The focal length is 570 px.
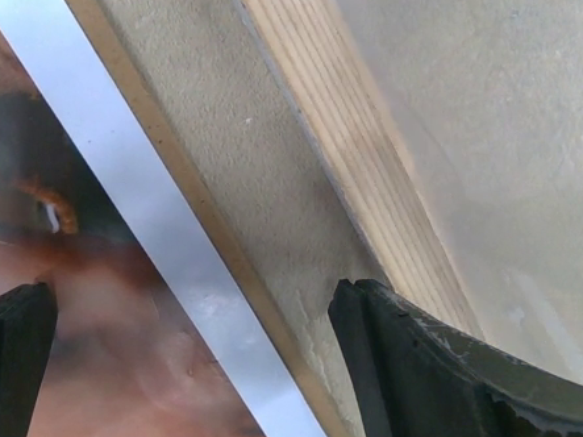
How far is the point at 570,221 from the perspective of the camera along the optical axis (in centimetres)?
16.4

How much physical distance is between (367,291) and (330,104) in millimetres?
46

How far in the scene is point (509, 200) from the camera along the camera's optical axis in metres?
0.159

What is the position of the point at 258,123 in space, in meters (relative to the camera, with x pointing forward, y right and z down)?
(0.140, -0.009, -0.024)

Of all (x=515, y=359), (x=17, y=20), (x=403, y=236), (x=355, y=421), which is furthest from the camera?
(x=355, y=421)

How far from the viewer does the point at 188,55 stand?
132mm

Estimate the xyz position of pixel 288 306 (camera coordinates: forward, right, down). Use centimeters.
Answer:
(16.1, -0.1, 2.4)

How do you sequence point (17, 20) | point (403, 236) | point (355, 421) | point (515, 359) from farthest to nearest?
point (355, 421) → point (403, 236) → point (17, 20) → point (515, 359)

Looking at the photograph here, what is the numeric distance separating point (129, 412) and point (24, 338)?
50mm

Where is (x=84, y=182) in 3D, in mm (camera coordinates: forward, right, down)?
(135, -51, -9)

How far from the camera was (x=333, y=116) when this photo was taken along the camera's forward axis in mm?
140

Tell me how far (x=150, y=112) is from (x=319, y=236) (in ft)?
0.182

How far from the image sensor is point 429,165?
0.151 metres

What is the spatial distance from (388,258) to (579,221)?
0.055 metres

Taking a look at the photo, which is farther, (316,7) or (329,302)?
(329,302)

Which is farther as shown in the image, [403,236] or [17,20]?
[403,236]

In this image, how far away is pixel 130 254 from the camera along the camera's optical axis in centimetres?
14.4

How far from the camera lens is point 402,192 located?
0.151m

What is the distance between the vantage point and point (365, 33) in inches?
5.38

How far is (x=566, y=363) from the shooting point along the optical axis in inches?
7.15

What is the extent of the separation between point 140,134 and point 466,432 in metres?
0.093

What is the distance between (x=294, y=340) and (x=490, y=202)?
0.216 feet

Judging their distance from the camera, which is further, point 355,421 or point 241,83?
point 355,421
